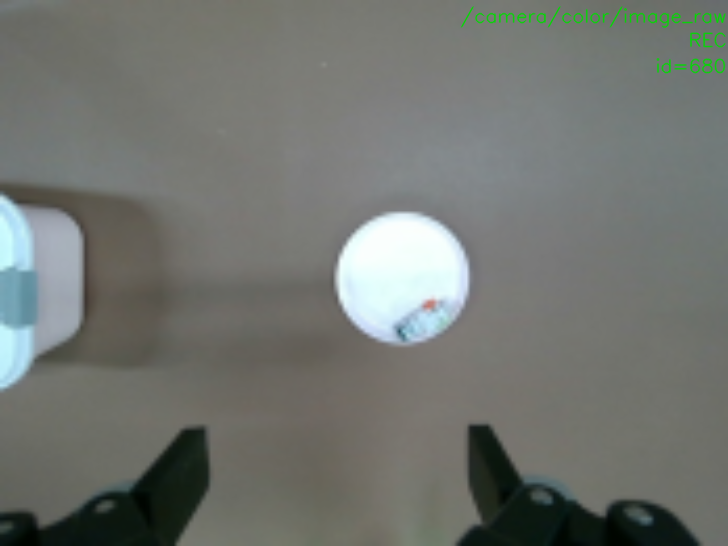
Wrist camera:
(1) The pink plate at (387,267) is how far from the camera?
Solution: 624 mm.
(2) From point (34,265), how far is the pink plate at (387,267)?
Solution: 430 mm.
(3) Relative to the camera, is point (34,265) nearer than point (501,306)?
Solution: Yes.
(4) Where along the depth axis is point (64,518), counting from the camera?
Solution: 691 mm.
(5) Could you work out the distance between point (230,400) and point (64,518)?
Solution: 337 mm.
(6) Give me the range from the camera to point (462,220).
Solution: 619 mm.
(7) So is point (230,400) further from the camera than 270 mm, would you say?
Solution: Yes.
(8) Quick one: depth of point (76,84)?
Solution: 604 mm.
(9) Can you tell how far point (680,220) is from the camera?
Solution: 613 mm.
